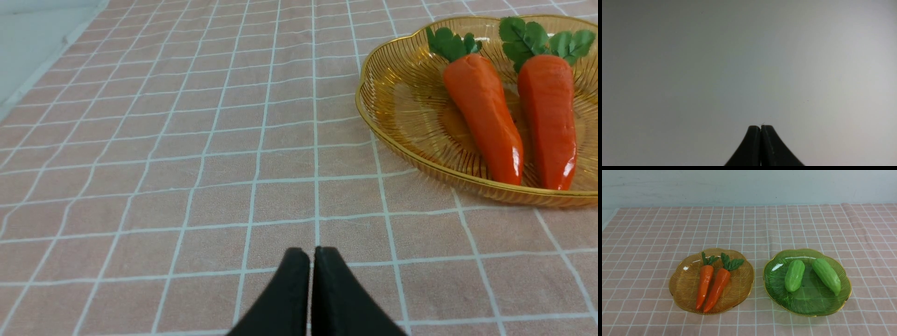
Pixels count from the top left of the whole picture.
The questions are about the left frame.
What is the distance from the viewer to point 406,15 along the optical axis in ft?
1.711

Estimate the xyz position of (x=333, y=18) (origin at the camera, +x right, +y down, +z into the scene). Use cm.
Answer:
(4.1, -20.1, 54.7)

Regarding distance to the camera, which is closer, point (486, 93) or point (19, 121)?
point (486, 93)

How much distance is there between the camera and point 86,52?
0.560 m

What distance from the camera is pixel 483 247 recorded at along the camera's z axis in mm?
254

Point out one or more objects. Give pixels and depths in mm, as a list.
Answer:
- amber plate [397,93]: 380 mm

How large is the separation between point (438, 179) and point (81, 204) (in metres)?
0.270

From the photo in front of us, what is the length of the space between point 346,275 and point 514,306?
0.170 meters

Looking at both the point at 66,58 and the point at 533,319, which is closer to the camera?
the point at 533,319

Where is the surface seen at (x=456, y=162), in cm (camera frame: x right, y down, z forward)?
(11.4, -0.8, 31.2)

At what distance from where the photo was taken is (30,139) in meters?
0.415

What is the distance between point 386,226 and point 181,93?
10.92 inches

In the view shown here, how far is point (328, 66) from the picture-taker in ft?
1.478

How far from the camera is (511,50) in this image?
37.6cm

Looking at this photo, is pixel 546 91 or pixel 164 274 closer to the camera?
pixel 164 274

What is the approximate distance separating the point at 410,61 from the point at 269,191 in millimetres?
187

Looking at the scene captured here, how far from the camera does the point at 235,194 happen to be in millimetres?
317

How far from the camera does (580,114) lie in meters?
0.336
